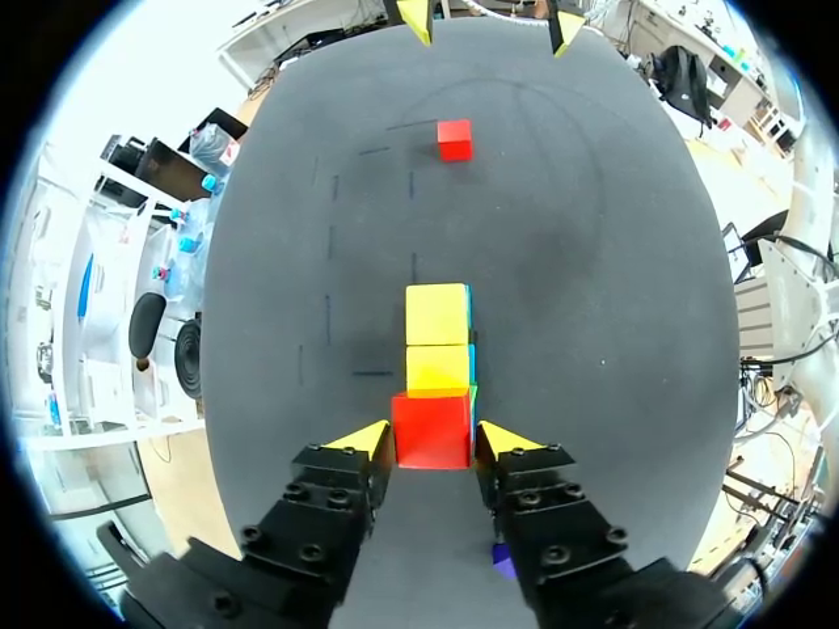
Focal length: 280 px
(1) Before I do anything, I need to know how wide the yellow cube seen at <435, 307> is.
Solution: Approx. 32 millimetres
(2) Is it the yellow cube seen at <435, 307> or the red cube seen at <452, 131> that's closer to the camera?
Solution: The yellow cube
